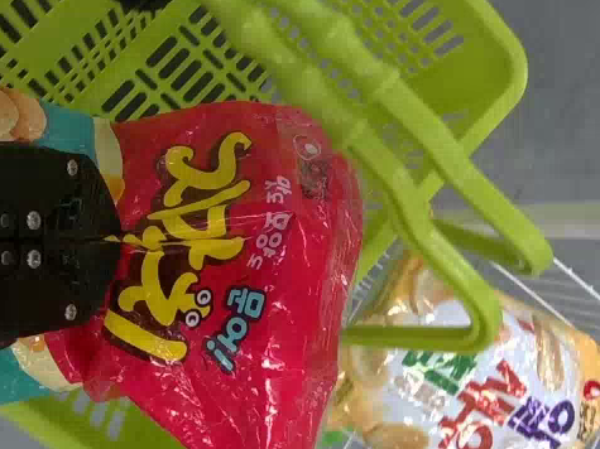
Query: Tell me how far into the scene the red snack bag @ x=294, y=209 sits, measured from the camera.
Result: around 17.9 centimetres
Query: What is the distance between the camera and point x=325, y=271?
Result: around 17.8 centimetres
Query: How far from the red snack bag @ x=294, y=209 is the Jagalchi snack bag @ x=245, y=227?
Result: around 1.9 centimetres
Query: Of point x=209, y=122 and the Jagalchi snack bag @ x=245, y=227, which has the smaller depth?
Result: the Jagalchi snack bag @ x=245, y=227
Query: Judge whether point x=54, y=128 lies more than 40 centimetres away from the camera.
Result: no
